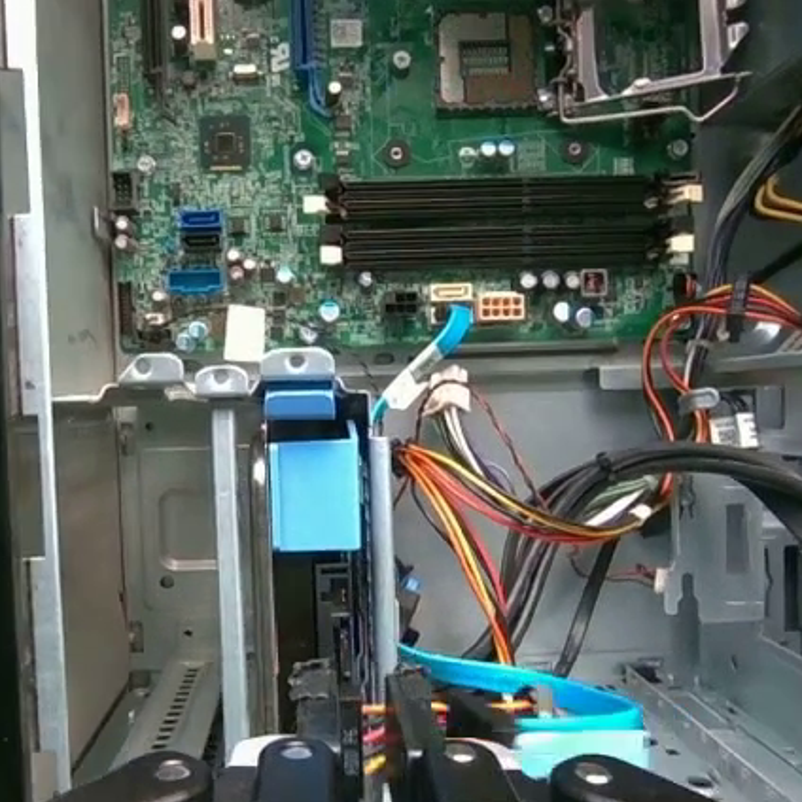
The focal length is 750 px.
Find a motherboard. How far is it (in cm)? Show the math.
Pixel: (345, 159)
Endpoints: (112, 158), (689, 158)
Size in the image = 689 - 112 = 577 px
Actual size: about 24.3 cm
Depth = focal length * actual size / size in the image = 750 * 24.3 / 577 = 31.6 cm
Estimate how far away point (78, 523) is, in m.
0.27
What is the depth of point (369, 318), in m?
0.32
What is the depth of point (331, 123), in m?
0.31
